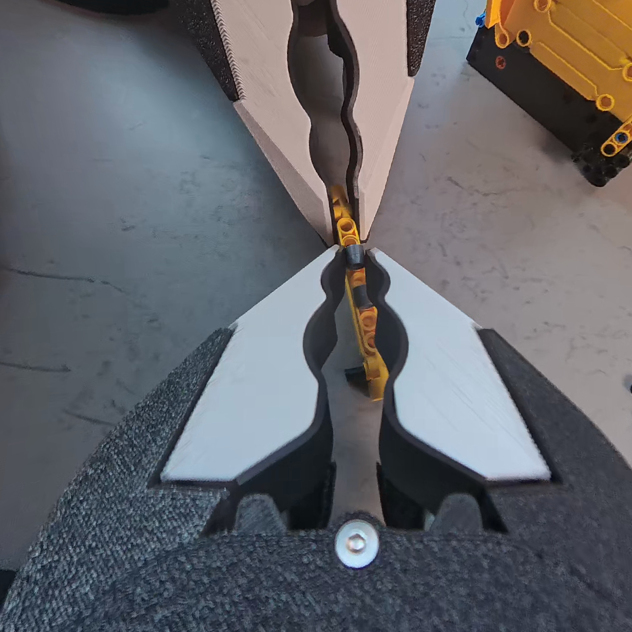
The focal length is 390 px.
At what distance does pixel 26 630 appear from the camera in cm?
5.4

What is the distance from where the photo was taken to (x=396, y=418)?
2.88 inches

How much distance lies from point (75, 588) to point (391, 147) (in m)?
0.146

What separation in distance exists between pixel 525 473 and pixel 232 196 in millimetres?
166

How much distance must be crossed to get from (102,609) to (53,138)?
0.212 metres

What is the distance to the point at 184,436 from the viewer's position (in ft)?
0.244

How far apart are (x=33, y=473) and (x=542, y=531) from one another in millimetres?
171

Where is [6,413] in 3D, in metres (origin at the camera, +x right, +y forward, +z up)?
(-0.113, 0.166, -0.035)

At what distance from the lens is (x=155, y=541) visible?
6.1 centimetres

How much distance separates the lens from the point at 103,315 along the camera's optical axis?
17.5cm

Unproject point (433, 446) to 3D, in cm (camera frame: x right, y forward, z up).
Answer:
(2.1, 6.8, -2.2)

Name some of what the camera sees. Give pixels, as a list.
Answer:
- beam (367, 320)

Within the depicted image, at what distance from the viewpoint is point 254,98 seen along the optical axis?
0.433 feet

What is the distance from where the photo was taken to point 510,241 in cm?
17.8

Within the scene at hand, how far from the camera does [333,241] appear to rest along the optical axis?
163 mm
